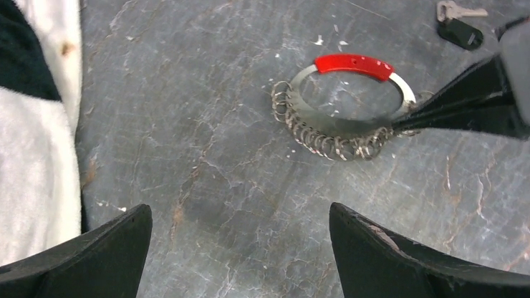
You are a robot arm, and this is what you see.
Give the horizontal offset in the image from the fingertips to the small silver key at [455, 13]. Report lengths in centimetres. Probably 22.5 centimetres to the right.
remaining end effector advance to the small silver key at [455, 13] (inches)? Around 9.8 inches to go.
